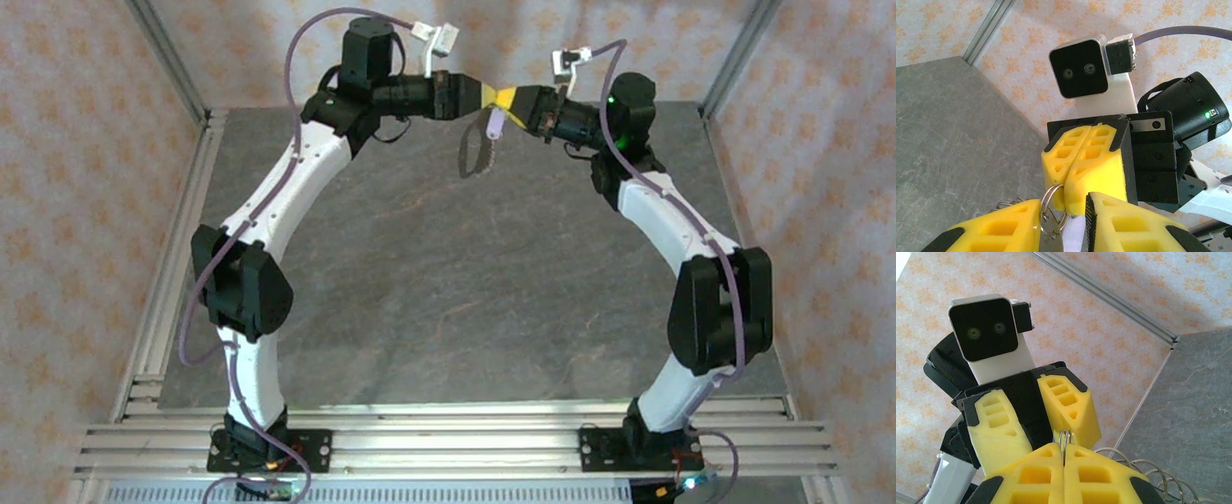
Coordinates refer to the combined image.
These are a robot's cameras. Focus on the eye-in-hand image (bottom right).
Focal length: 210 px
**Distance to pixel x=1146, y=414 exceeds distance to pixel x=950, y=377 by how much? [inches]**
approx. 18 in

**Can you estimate how far pixel x=904, y=314 is from pixel x=977, y=362? [inches]**
approx. 29 in

**What's the distance to pixel x=966, y=288 from the camera position? [inches]**
approx. 28 in

